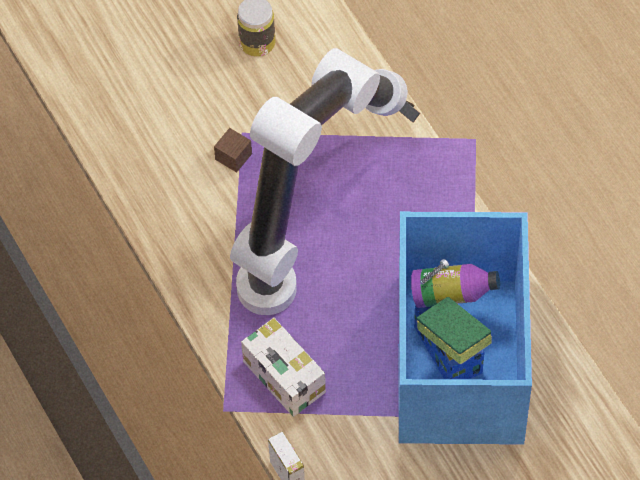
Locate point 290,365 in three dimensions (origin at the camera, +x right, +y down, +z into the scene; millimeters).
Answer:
(-47, 199, 4018)

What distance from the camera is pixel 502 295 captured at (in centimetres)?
415.2

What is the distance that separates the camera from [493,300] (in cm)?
414.7

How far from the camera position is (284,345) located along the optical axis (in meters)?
4.035

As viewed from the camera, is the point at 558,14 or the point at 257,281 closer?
the point at 257,281

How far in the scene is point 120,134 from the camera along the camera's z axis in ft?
14.159

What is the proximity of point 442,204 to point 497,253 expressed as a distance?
0.643 ft

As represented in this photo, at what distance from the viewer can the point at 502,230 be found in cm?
401.1

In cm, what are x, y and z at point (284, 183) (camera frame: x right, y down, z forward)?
(-5.5, -8.7, 388.9)

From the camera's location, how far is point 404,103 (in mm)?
4161

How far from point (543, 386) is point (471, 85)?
112.3 cm

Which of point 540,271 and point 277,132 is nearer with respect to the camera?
point 277,132

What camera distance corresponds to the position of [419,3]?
16.902ft

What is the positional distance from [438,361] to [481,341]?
14.3 centimetres

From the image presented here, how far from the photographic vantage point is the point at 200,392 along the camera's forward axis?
474.5 centimetres

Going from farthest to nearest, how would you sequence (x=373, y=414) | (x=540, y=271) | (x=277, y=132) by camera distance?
(x=540, y=271) → (x=373, y=414) → (x=277, y=132)

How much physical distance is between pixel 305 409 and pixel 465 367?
10.47 inches
